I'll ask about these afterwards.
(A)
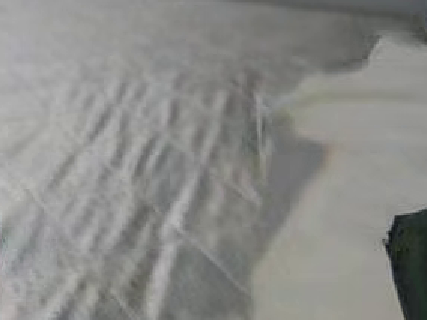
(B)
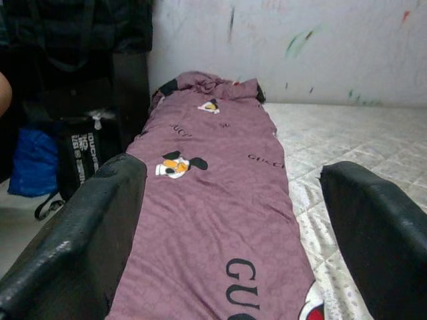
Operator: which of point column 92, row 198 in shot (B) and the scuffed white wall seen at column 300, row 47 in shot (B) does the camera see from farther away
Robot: the scuffed white wall seen at column 300, row 47 in shot (B)
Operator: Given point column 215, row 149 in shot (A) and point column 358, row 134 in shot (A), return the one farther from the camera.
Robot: point column 215, row 149 in shot (A)
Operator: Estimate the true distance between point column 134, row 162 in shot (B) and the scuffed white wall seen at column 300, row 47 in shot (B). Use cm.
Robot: ~136.3 cm
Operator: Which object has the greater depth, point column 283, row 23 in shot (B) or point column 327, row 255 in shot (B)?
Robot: point column 283, row 23 in shot (B)
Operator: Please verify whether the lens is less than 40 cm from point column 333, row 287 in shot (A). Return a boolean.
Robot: true
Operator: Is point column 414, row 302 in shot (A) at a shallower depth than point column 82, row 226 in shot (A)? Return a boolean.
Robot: true
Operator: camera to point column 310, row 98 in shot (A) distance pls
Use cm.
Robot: ~57.0 cm
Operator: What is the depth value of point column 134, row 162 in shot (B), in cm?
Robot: ~8.9 cm
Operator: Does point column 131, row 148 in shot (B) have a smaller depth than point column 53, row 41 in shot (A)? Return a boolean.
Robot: true
